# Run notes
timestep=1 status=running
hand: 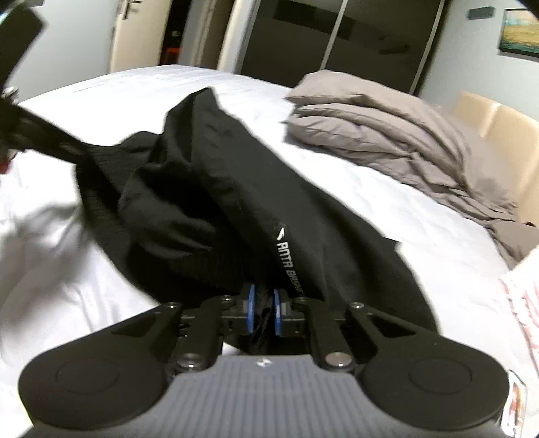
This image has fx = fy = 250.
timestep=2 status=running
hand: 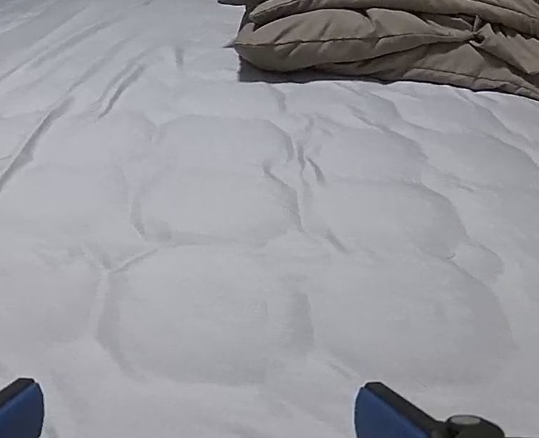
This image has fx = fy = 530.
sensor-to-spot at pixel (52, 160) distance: 0.457 m
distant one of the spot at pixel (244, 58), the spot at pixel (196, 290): the spot at pixel (244, 58)
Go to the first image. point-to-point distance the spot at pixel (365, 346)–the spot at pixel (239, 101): 0.814 m
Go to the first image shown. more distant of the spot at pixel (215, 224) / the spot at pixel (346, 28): the spot at pixel (346, 28)
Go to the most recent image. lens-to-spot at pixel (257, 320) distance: 0.311 m
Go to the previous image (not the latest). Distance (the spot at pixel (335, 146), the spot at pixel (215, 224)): 0.484 m
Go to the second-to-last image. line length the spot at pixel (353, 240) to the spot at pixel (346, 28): 2.474 m
